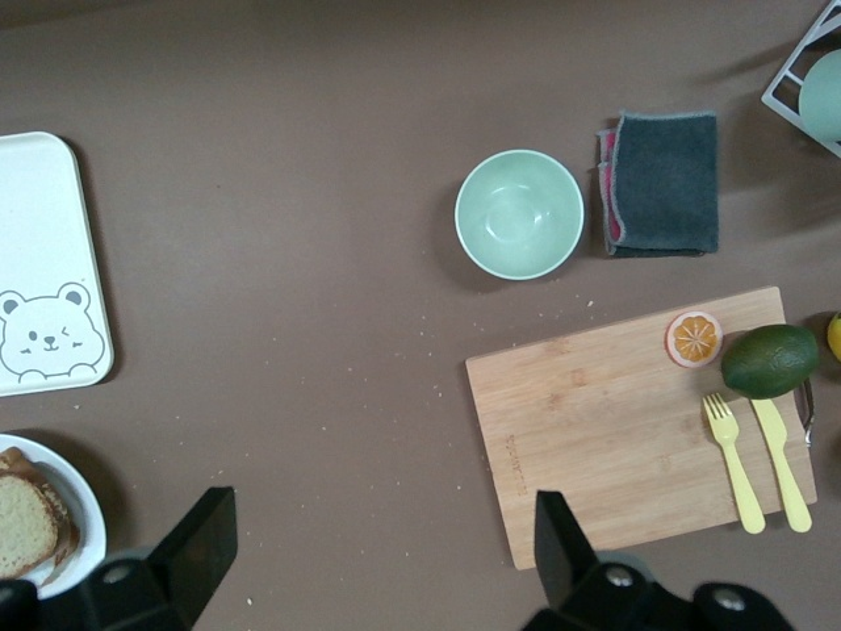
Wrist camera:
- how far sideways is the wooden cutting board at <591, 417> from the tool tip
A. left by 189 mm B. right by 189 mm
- B
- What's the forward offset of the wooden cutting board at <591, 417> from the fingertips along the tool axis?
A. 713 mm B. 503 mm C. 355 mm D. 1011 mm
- C
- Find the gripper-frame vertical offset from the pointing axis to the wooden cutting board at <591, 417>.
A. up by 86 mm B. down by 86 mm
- B
